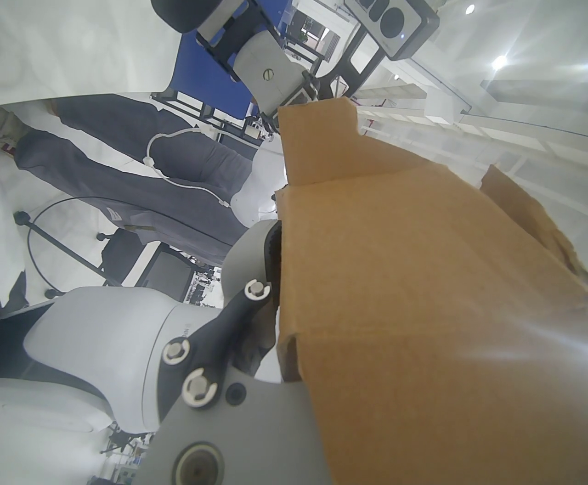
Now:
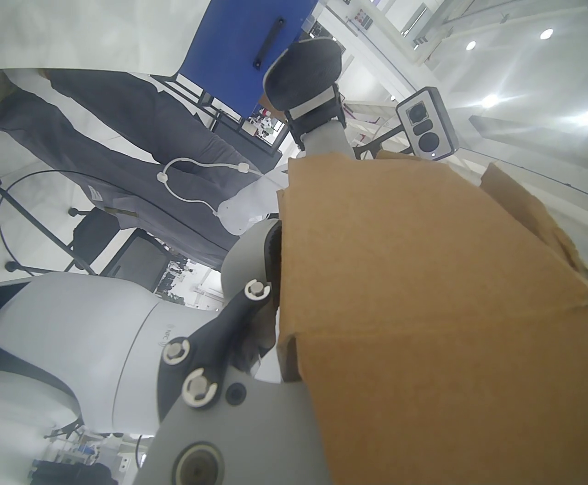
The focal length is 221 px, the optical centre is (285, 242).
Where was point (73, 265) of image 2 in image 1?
[106, 285]
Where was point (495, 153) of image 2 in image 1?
[514, 116]
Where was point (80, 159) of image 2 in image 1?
[96, 184]
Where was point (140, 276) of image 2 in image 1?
[168, 288]
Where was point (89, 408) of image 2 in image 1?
[120, 410]
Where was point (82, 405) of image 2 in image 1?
[114, 407]
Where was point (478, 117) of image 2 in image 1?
[490, 81]
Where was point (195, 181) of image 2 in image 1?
[203, 189]
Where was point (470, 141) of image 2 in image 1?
[485, 108]
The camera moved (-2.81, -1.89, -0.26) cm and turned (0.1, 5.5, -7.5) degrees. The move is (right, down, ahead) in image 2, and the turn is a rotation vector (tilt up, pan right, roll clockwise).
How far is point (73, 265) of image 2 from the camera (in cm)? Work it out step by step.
Match in image 1: (106, 285)
Lens distortion: too large to triangulate
Estimated depth ≈ 115.5 cm
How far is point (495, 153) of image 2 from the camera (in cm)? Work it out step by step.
Match in image 1: (514, 116)
Lens distortion: too large to triangulate
Estimated depth ≈ 414.5 cm
